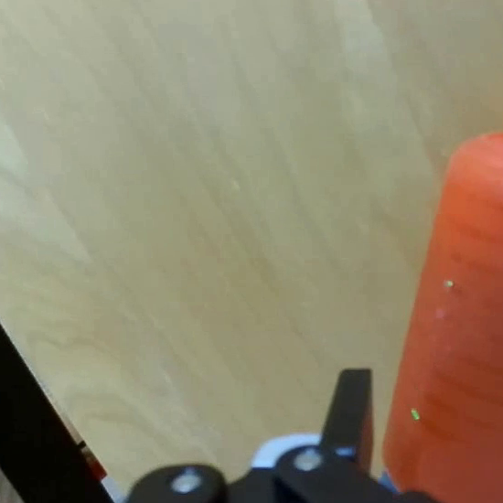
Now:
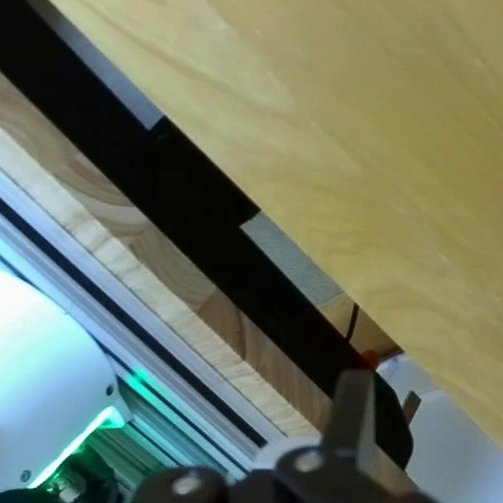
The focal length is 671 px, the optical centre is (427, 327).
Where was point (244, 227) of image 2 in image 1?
out of view
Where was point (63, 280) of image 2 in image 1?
out of view
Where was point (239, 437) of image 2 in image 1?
out of view
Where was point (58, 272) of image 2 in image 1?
out of view
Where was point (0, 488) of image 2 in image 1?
out of view
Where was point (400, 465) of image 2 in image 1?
out of view
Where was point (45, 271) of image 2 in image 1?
out of view
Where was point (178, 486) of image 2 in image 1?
on the gripper
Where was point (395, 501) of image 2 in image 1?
on the gripper
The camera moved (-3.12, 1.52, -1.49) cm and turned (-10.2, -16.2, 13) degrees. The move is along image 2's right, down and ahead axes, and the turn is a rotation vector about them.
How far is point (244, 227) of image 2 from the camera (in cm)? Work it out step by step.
Same point in image 1: out of view, so can't triangulate
Estimated depth: about 53.2 cm
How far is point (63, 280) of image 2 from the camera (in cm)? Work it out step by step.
Same point in image 1: out of view, so can't triangulate
Estimated depth: about 44.4 cm
